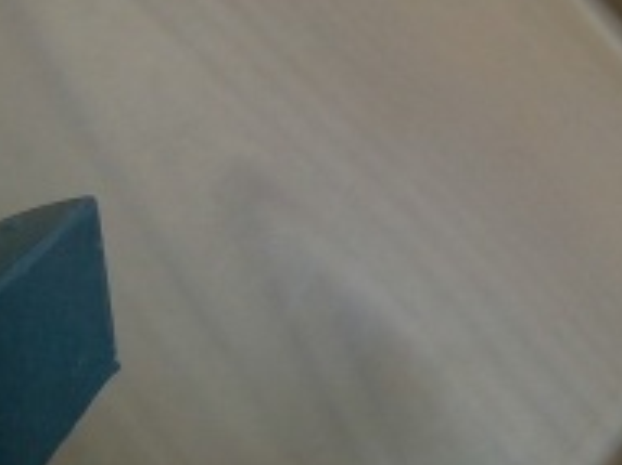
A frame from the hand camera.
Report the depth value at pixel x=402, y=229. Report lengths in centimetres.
16.4 centimetres

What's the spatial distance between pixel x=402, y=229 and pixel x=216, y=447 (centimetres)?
6.1 centimetres

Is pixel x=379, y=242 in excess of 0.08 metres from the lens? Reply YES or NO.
YES

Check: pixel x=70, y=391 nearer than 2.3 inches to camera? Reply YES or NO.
NO

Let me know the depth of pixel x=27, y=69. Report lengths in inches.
6.1 inches

